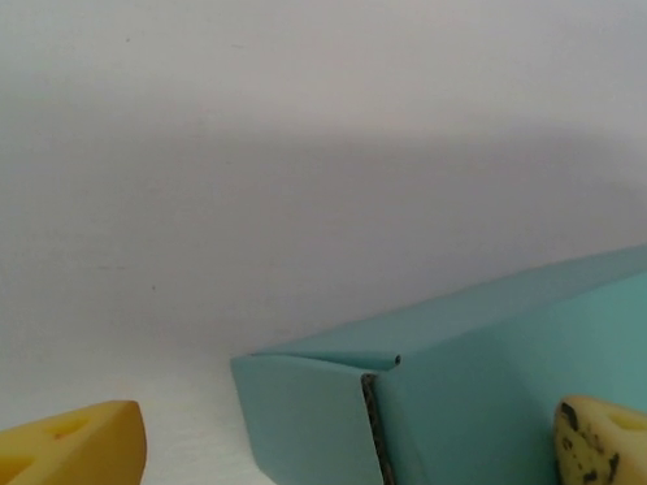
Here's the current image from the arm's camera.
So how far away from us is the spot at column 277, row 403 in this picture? approximately 0.135 m
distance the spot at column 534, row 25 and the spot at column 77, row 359 approximately 0.262 m
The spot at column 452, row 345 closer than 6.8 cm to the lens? nope
